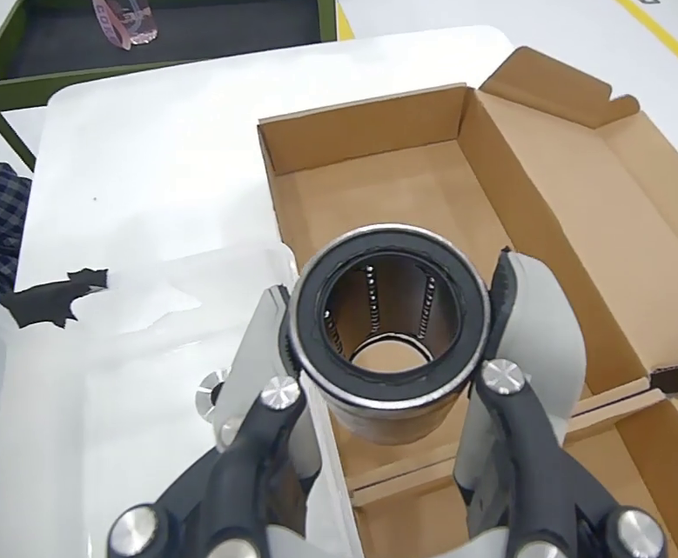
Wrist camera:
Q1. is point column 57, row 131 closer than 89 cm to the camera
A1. yes

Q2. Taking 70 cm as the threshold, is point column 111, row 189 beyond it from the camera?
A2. no

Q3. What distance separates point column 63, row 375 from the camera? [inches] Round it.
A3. Close to 14 in.

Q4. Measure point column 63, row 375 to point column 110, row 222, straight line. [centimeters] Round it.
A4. I'd say 15 cm.

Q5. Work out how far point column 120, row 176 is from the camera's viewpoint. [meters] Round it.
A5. It's about 0.46 m away.

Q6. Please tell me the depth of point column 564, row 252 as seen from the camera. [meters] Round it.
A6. It's roughly 0.30 m from the lens.

